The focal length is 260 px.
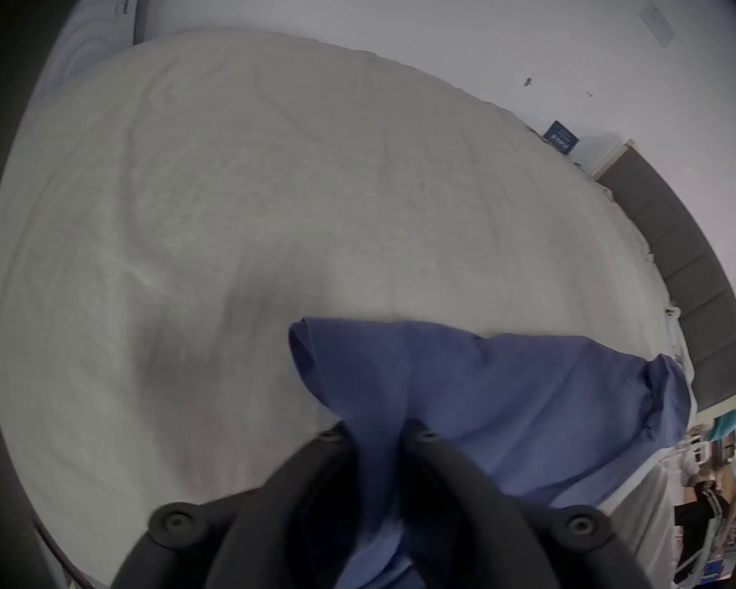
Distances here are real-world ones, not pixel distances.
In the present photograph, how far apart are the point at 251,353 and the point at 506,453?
16.3cm

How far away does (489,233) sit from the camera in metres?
0.233

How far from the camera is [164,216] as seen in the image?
13.4 cm

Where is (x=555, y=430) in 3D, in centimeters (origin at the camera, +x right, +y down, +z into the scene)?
(14.2, 10.3, 14.7)

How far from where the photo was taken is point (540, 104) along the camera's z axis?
2.438ft

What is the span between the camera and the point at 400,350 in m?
0.134

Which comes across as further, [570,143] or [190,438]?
[570,143]

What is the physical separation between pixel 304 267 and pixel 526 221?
0.279 metres

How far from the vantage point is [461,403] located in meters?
0.136

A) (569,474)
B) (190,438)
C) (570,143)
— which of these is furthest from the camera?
(570,143)

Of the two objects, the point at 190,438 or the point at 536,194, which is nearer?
the point at 190,438

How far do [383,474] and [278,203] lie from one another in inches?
6.65

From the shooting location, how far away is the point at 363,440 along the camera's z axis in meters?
0.091

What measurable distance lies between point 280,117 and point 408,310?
232mm

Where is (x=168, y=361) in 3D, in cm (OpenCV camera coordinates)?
(-9.7, 3.1, 10.0)

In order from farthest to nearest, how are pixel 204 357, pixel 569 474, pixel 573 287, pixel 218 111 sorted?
1. pixel 573 287
2. pixel 218 111
3. pixel 569 474
4. pixel 204 357

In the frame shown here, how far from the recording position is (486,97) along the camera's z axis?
776 mm

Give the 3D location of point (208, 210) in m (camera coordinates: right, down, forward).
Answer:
(-0.104, -0.055, 0.147)

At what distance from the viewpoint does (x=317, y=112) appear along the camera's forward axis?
0.245 metres

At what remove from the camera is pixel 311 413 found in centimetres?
11.3

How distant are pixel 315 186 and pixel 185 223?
0.317 ft

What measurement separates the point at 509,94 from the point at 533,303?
3.465 ft

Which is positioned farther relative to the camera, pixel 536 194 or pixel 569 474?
pixel 536 194
